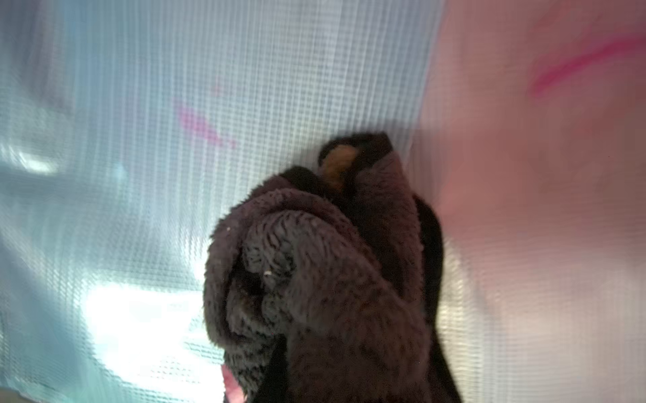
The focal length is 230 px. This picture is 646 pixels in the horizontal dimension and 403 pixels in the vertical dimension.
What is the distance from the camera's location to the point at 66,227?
0.129 meters

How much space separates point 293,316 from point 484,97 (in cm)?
12.0

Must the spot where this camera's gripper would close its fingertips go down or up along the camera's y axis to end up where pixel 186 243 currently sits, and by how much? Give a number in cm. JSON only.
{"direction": "up", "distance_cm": 2.8}

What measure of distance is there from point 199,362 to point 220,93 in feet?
0.466

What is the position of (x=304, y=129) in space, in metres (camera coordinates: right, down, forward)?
(-0.007, -0.033, 0.113)

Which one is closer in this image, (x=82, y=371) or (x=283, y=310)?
(x=283, y=310)

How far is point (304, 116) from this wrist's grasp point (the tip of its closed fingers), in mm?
91

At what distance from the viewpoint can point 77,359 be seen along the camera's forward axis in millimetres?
138

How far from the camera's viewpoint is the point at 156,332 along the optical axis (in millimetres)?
131

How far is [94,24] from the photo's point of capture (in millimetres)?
116

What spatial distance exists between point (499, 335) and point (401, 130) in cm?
11.3

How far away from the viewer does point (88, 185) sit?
12.6 cm

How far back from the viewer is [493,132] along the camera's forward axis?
107 millimetres

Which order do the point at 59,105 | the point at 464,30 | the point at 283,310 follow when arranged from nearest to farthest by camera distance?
1. the point at 283,310
2. the point at 464,30
3. the point at 59,105

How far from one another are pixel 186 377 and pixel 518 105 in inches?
8.81

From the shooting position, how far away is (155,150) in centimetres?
12.1

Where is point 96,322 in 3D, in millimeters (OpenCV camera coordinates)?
(-131, 68, 133)

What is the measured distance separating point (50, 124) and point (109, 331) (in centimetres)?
11.4

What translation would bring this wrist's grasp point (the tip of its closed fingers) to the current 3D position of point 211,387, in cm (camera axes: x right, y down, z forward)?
(-6.5, 5.4, 3.9)

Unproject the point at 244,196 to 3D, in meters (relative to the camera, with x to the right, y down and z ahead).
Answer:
(-0.040, -0.002, 0.121)

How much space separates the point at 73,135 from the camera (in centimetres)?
12.4

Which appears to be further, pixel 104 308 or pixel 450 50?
pixel 104 308

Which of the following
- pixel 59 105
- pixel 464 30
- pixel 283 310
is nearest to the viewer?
pixel 283 310

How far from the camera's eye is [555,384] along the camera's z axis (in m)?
0.121

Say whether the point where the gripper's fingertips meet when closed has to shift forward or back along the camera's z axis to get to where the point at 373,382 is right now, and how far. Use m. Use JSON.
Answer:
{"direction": "back", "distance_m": 0.044}

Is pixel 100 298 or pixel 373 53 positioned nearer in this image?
pixel 373 53

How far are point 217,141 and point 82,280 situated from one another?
0.111 metres
